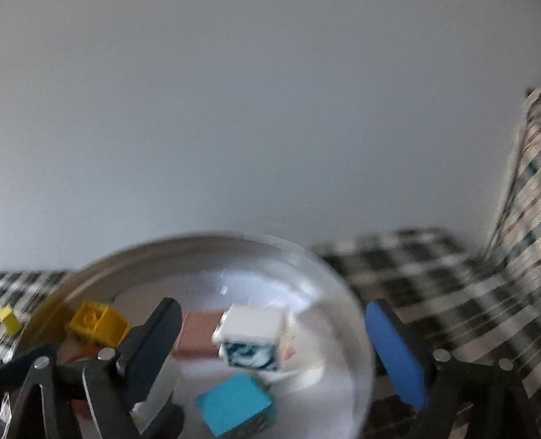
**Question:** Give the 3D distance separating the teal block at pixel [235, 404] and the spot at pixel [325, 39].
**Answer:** approx 0.351m

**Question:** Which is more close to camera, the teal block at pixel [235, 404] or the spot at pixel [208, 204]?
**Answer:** The teal block at pixel [235, 404] is the nearer one.

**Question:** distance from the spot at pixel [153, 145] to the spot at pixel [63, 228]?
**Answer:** Around 0.205m, point to point.

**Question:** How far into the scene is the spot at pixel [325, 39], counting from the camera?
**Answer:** Close to 0.242m.

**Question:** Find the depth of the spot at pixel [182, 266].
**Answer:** The depth is 0.265m.

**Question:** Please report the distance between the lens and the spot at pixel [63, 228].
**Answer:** Roughly 0.297m from the viewpoint.

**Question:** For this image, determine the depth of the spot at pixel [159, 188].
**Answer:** The depth is 0.295m.

